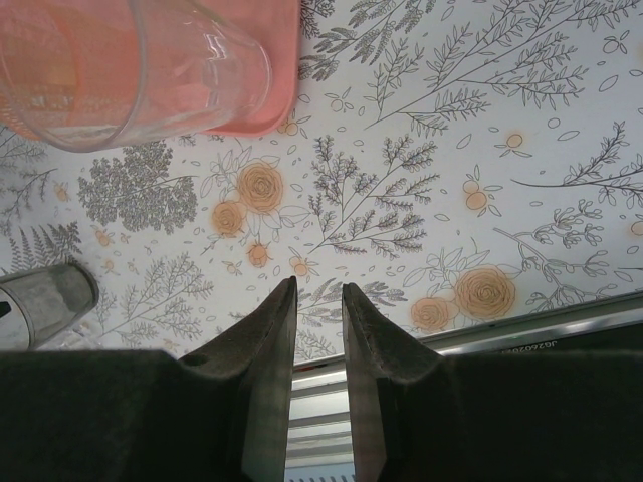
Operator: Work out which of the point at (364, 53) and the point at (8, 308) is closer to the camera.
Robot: the point at (364, 53)
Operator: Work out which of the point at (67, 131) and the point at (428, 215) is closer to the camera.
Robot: the point at (67, 131)
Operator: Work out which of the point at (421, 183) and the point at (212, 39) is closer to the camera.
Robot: the point at (212, 39)
